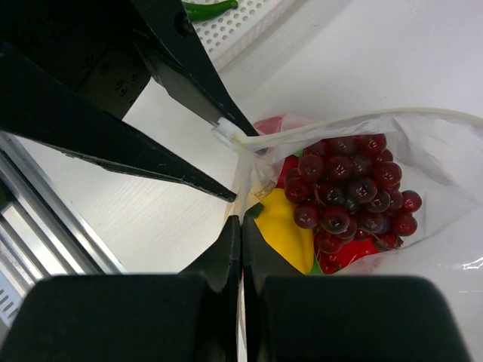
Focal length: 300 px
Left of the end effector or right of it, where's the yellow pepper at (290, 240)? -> Confirmed: right.
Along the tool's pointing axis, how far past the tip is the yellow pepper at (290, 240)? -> The yellow pepper at (290, 240) is 31 millimeters ahead.
